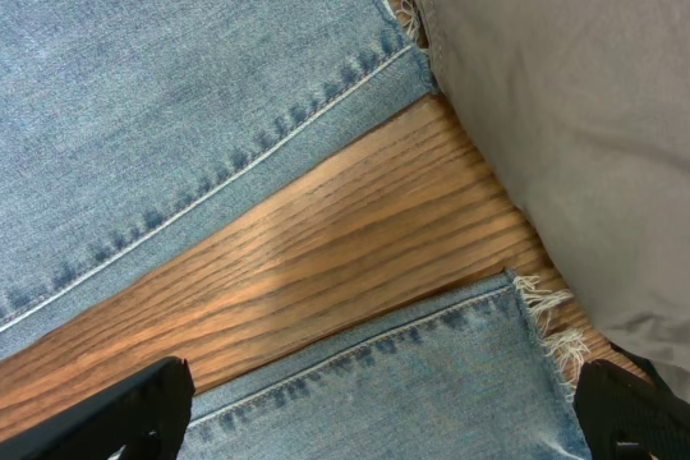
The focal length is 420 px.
the light-blue denim jeans at (433, 383) offset from gripper (L/R): 1 inch right.
the light-blue denim jeans at (433, 383) range from camera: 8 inches.
fingers-to-light-blue denim jeans at (433, 383) vertical offset, tool frame: 3 inches down.
